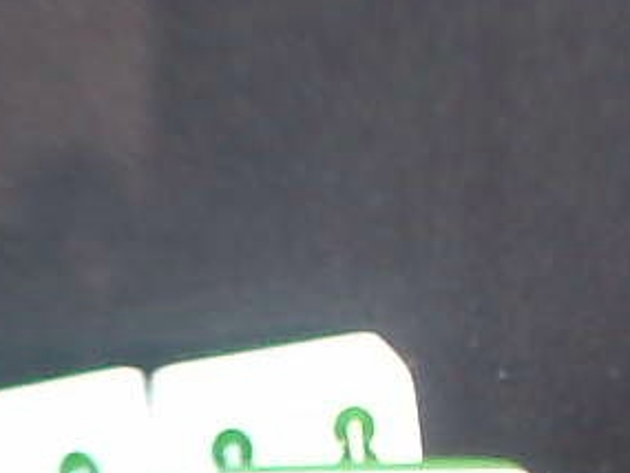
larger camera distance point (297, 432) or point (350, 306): point (350, 306)
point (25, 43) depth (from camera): 13.3 centimeters
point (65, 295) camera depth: 13.8 centimeters
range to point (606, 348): 15.4 centimeters
